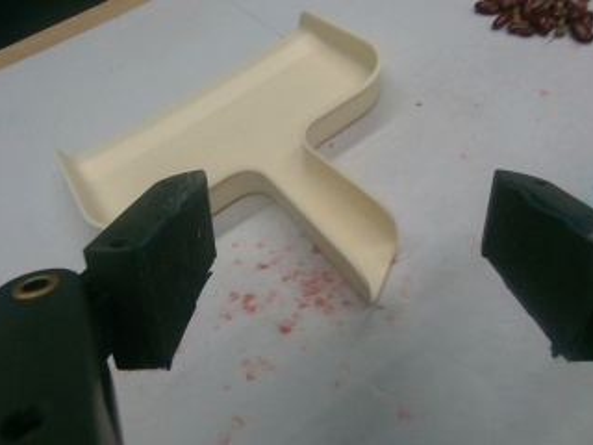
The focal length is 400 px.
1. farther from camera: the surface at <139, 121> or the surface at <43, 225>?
surface at <139, 121>
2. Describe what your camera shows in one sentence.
A cream-coloured, T-shaped tray with raised edges lies on a pale surface between two dark gripper fingers, with red specks nearby and a small pile of dark red bits in the top right corner.
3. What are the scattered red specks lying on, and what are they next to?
The red specks are on the pale surface, next to the narrow end of the cream-coloured scoop.
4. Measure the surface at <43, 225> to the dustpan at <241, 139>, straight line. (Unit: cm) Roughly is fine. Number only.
11
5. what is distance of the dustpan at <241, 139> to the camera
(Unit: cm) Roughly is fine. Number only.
23
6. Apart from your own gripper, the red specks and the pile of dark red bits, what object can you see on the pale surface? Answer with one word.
Scoop
